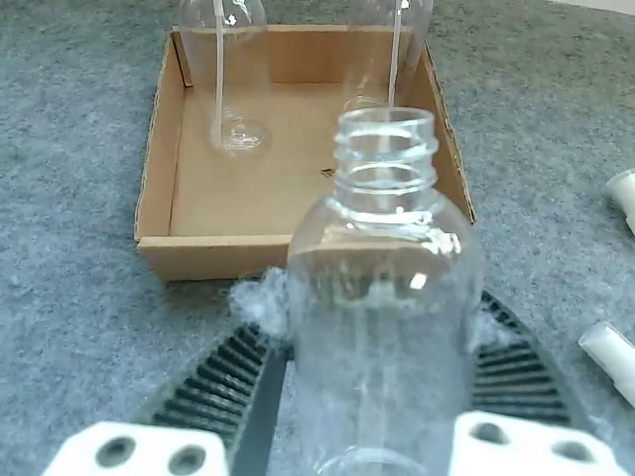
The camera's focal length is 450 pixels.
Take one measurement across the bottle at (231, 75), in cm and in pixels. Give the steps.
Actual span ≈ 4.2 cm
Opposite edges: (192, 79), (268, 73)
Span in pixels = √((268 − 192)² + (79 − 73)²) = 76 px
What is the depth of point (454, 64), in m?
0.328
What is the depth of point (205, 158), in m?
0.275
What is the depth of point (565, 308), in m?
0.237
